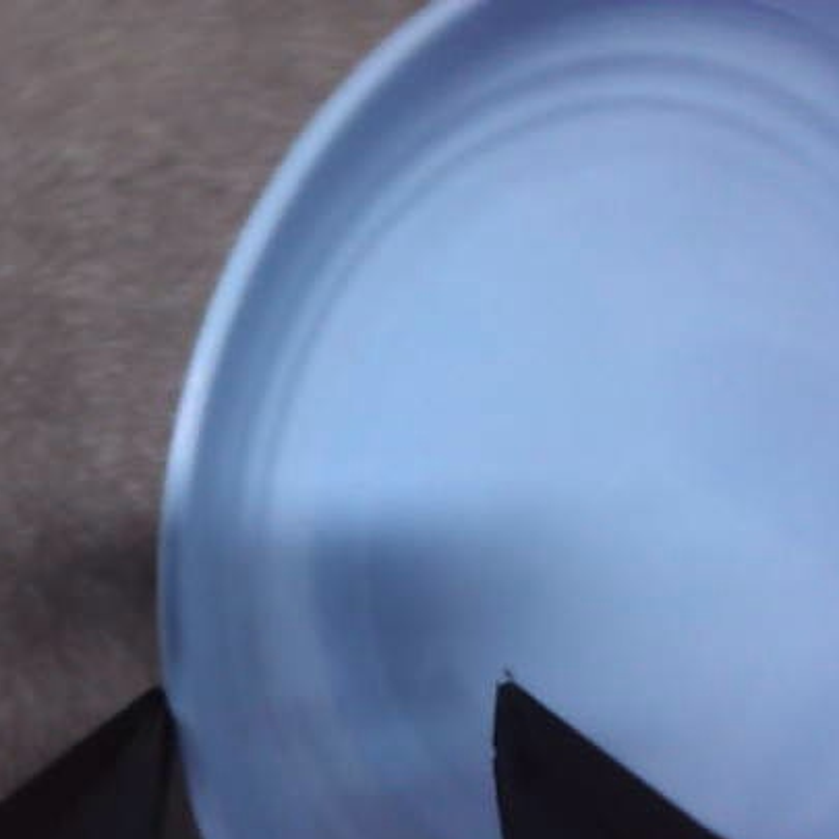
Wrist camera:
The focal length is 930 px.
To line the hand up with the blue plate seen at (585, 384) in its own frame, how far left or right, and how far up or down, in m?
right: 0.041 meters, then up: 0.033 meters
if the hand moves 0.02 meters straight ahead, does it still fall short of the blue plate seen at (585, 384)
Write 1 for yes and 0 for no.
1
